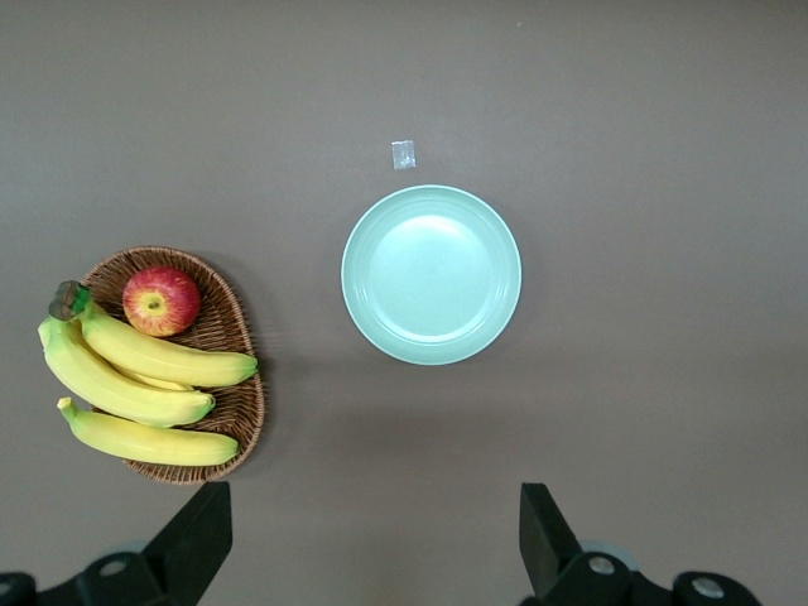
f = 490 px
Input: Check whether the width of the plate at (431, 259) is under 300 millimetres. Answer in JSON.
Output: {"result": true}
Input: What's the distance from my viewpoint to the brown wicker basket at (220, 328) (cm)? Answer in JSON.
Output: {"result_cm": 56.5}
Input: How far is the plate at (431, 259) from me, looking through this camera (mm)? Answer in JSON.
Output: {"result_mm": 554}
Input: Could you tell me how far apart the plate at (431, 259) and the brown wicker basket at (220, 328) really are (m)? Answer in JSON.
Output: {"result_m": 0.256}
